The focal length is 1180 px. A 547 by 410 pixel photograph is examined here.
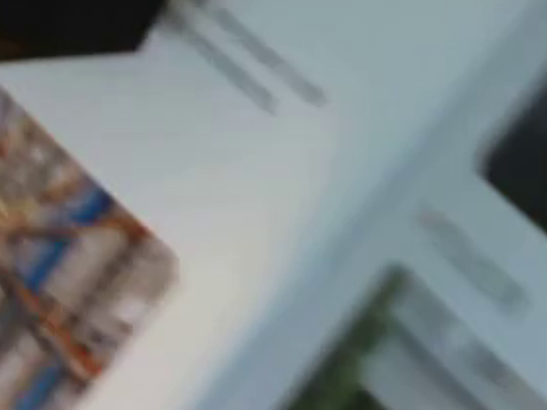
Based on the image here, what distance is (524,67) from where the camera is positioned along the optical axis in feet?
0.49

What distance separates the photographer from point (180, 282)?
0.573 feet

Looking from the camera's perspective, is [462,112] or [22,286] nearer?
[462,112]

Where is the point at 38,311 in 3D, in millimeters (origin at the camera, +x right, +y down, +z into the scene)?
(-36, 16, 185)

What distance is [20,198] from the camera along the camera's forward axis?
18.7cm

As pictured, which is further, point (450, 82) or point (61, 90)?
point (61, 90)

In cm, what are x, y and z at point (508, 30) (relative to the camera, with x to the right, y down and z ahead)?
(3.1, -2.3, 15.4)

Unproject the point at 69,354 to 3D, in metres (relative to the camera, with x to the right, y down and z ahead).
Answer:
(-0.031, 0.023, 0.182)

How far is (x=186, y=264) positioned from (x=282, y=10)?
0.129 feet

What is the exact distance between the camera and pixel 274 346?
0.16 meters

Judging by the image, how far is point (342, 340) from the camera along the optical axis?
0.511ft

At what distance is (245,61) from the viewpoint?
171 millimetres

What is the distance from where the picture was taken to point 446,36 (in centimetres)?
15.8

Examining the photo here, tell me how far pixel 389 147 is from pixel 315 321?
26 millimetres

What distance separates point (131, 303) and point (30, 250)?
2.0 centimetres

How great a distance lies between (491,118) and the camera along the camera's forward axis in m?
0.15

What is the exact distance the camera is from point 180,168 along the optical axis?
17.5 cm

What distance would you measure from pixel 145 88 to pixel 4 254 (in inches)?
1.38

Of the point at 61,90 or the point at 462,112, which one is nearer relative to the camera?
the point at 462,112

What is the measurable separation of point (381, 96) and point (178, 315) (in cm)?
4.4

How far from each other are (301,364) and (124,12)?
51mm
